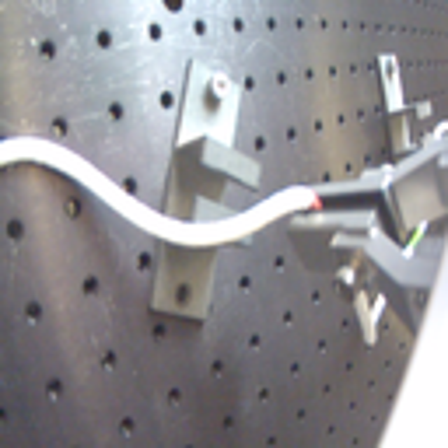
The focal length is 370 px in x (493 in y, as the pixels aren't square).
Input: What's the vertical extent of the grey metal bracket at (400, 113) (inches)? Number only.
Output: 1.1
